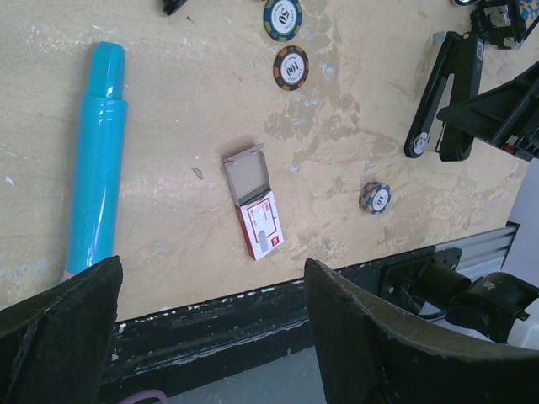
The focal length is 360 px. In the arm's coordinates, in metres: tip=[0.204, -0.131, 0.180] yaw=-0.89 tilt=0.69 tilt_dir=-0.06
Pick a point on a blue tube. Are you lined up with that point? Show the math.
Blue tube: at (98, 194)
Where the gripper would land if lowered vertically: (123, 177)
Offset right in the image ≈ -0.020 m
Offset up in the image ≈ -0.008 m
Image right, in the arm's axes = (cos(yaw), sin(yaw)) = (cos(-0.89), sin(-0.89)) = (0.629, -0.777)
Image up, in the arm's axes = (-sin(yaw), cos(yaw)) = (0.777, 0.629)
Move = offset right × image right + offset up × image up = -0.020 × (0.629, -0.777) + (-0.008) × (0.777, 0.629) = (-0.019, 0.011) m
New position = tip + move = (0.204, -0.131) + (-0.019, 0.011) = (0.185, -0.120) m
Length of the move = √((-0.019)² + 0.011²) = 0.022 m
Lined up (within 0.02 m)? 0.022 ≥ 0.02, so no
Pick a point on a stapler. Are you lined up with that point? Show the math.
Stapler: at (466, 79)
Where the gripper would land if lowered vertically: (123, 177)
Offset right in the image ≈ 0.385 m
Offset up in the image ≈ 0.070 m
Image right, in the arm's axes = (cos(yaw), sin(yaw)) = (cos(-0.89), sin(-0.89)) = (0.629, -0.777)
Image up, in the arm's axes = (-sin(yaw), cos(yaw)) = (0.777, 0.629)
Move = offset right × image right + offset up × image up = 0.385 × (0.629, -0.777) + 0.070 × (0.777, 0.629) = (0.297, -0.255) m
New position = tip + move = (0.204, -0.131) + (0.297, -0.255) = (0.501, -0.386) m
Length of the move = √(0.297² + (-0.255)²) = 0.391 m
Lined up (within 0.02 m)? 0.391 ≥ 0.02, so no
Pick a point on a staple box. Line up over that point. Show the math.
Staple box: at (257, 210)
Where the gripper would land if lowered vertically: (123, 177)
Offset right in the image ≈ 0.132 m
Offset up in the image ≈ -0.057 m
Image right, in the arm's axes = (cos(yaw), sin(yaw)) = (cos(-0.89), sin(-0.89)) = (0.629, -0.777)
Image up, in the arm's axes = (-sin(yaw), cos(yaw)) = (0.777, 0.629)
Move = offset right × image right + offset up × image up = 0.132 × (0.629, -0.777) + (-0.057) × (0.777, 0.629) = (0.039, -0.138) m
New position = tip + move = (0.204, -0.131) + (0.039, -0.138) = (0.243, -0.269) m
Length of the move = √(0.039² + (-0.138)²) = 0.143 m
Already lined up (within 0.02 m)? 0.143 ≥ 0.02, so no
